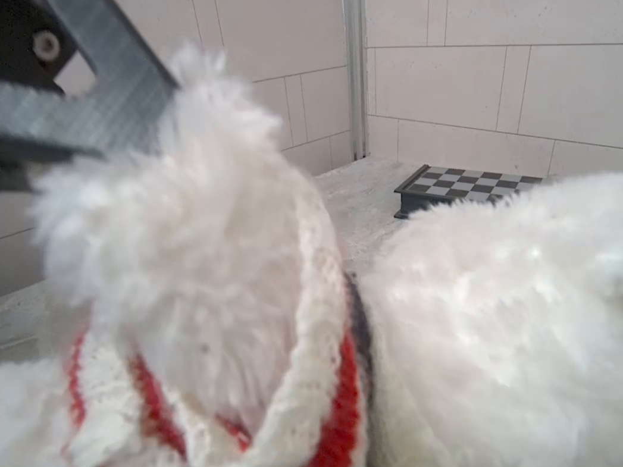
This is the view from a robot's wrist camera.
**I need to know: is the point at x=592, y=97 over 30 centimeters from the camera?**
yes

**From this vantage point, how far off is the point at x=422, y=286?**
approximately 9.9 centimeters

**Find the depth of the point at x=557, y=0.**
approximately 56.1 centimeters

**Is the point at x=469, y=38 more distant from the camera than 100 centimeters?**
no

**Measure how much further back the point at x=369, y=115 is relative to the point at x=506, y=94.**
approximately 24.1 centimeters

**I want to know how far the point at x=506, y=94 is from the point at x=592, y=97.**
approximately 12.6 centimeters

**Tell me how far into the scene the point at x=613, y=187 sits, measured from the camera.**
approximately 10.3 centimeters

